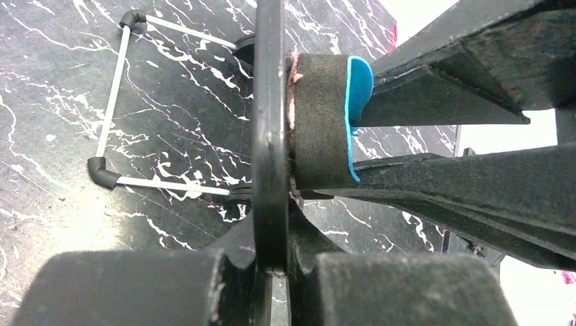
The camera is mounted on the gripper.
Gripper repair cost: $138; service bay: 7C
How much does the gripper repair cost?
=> $138
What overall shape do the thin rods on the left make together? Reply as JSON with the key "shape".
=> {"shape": "three-sided open rectangle"}
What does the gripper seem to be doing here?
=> Gripping a dark, blue-edged item
My fingers vs the spot located at <325, 122>: how far apart, left to right?
=> 12 mm right.
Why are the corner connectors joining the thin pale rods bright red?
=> The corner connectors are black, not bright red.
